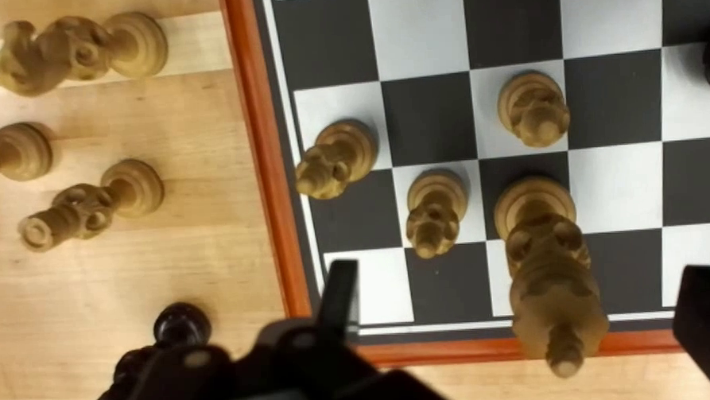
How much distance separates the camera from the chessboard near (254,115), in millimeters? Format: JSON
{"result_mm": 286}

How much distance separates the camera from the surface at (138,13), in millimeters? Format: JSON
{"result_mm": 293}

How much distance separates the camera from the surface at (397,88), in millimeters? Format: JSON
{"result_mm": 260}

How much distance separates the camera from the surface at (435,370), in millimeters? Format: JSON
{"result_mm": 315}

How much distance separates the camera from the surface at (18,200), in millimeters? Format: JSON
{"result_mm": 344}

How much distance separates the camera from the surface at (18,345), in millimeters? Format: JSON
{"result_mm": 375}

